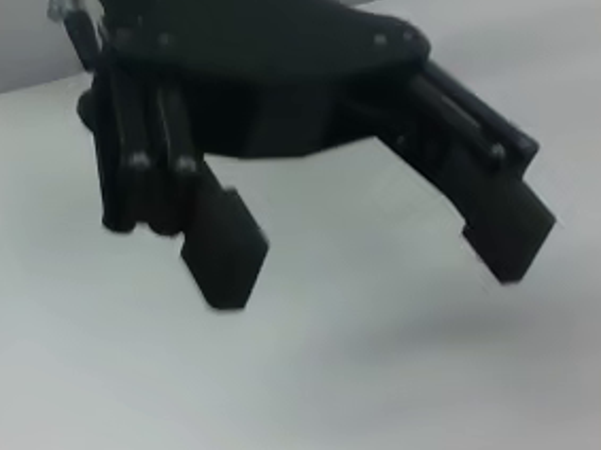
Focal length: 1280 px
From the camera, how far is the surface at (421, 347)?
Its depth is about 480 mm.

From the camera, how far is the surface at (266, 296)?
Its depth is about 526 mm.

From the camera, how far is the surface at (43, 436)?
Its depth is about 479 mm.

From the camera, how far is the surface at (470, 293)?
Its depth is about 502 mm.

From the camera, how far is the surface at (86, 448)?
Its depth is about 469 mm.

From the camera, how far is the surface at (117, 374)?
Its depth is about 502 mm.

